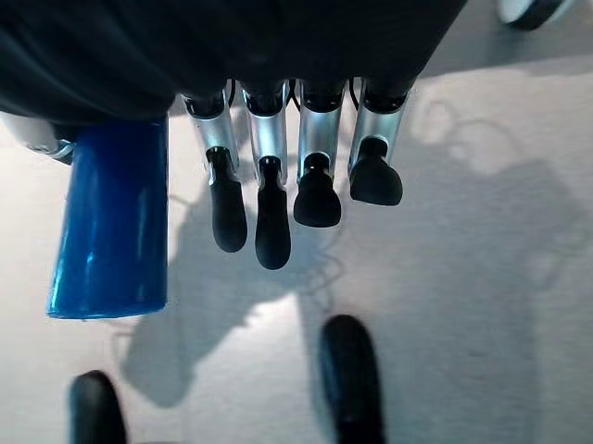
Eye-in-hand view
Prompt: Let me check the distance from the spot at 408,76 to the spot at 27,80. Measure in inches. Roughly is fine.
Response: Best guess: 4 inches.

Prompt: Need depth of the spot at 90,22 from the camera. Measure in inches. Roughly is fine.
Response: 2 inches, roughly.

Prompt: Let me know the depth of the spot at 19,37. Measure in inches. Roughly is fine.
Response: The depth is 3 inches.

